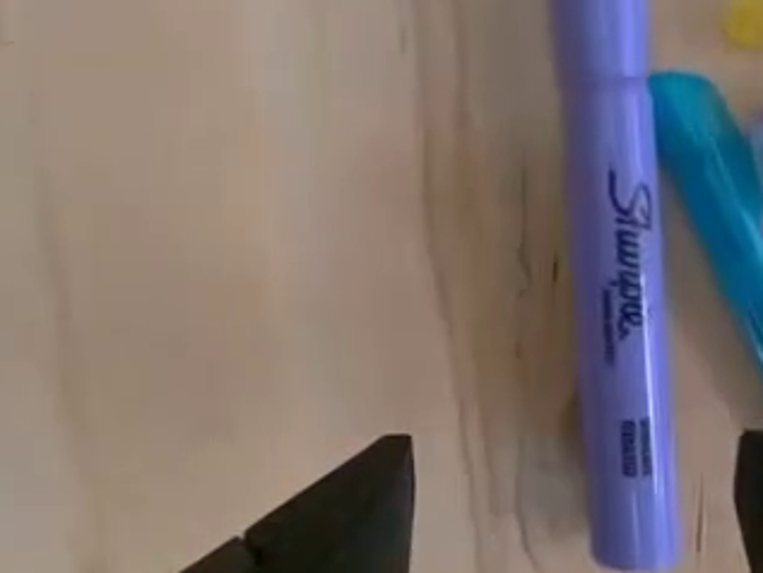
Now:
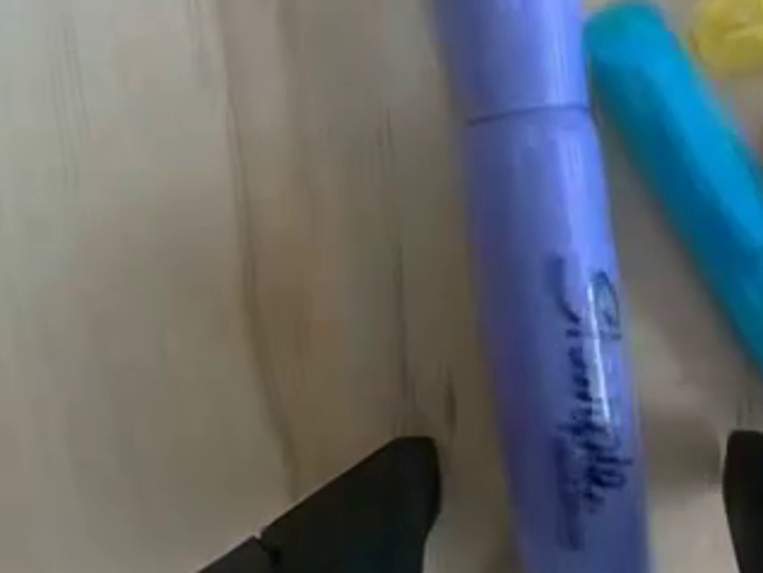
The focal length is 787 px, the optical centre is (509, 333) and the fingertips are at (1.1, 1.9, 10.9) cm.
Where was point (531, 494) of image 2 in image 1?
[588, 327]
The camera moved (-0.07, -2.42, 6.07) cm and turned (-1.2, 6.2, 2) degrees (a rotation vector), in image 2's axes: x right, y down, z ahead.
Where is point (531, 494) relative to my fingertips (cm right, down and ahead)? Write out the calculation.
In image 1: (588, 327)
Lens distortion: small
Corrected for the turn = (588, 327) rotated by (1.2, -6.2, -2) degrees = (502, 309)
Disparity in y = 309 - 494 = -185 px
Pixels from centre = 309 - 333 = -24 px
Depth = (focal length * move down - pixels from centre * move ahead) / disparity = (787 * (-2.42) - (-24) * 6.07) / (-185) = (-1904.54 - (-145.68)) / (-185) = -1758.86 / (-185) = 9.5 cm
Right of the camera = (x - centre x) * depth / focal length = (531 - 509) * 9.5 / 787 = 0.3 cm
Down from the camera = (y - centre y) * depth / focal length = (494 - 333) * 9.5 / 787 = 1.9 cm
Offset = (right, down, depth) - fingertips = (0.3, 1.9, 9.5) - (1.1, 1.9, 10.9) = (-0.8, 0.0, -1.4) cm
Is that point where the fingertips would close? yes
